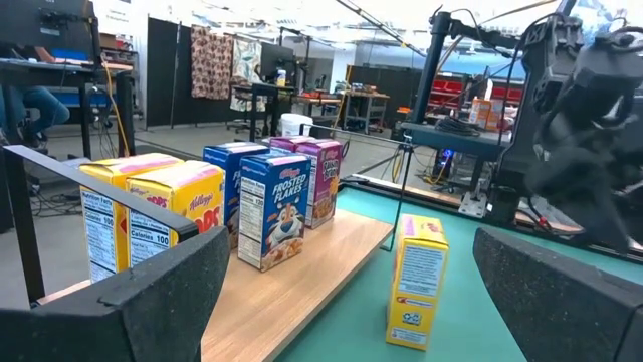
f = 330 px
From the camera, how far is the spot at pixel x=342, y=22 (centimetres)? The distance from the camera to the spot at pixel x=342, y=22 is 425.5 centimetres.
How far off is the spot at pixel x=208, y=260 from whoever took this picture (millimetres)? From the lens, the spot at pixel x=208, y=260 is about 90 millimetres away.
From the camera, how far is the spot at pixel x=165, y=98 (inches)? The spot at pixel x=165, y=98 sits 170.9 inches from the camera.
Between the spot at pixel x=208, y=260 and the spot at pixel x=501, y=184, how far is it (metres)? The 3D distance between the spot at pixel x=501, y=184 and the spot at pixel x=208, y=260 comes to 0.708 metres.
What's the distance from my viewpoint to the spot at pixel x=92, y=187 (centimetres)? Seen from the camera, the spot at pixel x=92, y=187 lies at a depth of 15.9 centimetres.
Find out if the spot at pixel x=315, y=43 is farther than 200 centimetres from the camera Yes.
